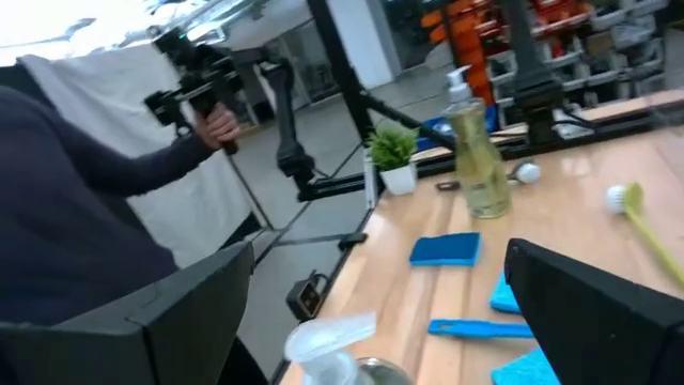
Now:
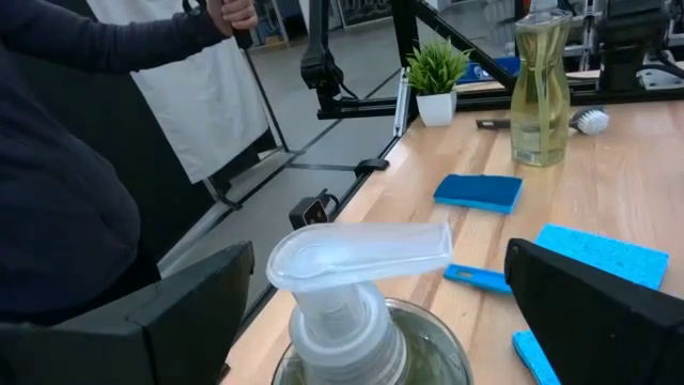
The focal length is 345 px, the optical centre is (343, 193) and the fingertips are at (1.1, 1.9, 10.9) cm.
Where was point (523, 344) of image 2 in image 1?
[499, 380]
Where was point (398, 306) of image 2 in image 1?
[379, 364]
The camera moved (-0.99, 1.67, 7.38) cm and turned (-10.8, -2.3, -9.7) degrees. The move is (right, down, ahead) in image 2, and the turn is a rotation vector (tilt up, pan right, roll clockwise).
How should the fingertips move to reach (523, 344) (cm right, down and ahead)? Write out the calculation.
Match in image 1: (499, 380)
Lens distortion: small
Without the rotation = (499, 380) rotated by (10.8, 2.3, 9.7) degrees = (475, 328)
Parallax in x = 475 − 523 = -48 px
Pixels from centre = 475 − 343 = 132 px
Depth = (focal length × move right − pixels from centre × move ahead) ÷ parallax = (345 × (-0.99) − 132 × 7.38) ÷ (-48) = (-341.55 − 974.16) ÷ (-48) = -1315.71 ÷ (-48) = 27.4 cm
Right of the camera ≈ 14.4 cm
Down from the camera ≈ 12.2 cm
From the fingertips = (right, down, depth) − fingertips = (14.4, 12.2, 27.4) − (1.1, 1.9, 10.9) = (13.3, 10.3, 16.5) cm
Between the fingers? no
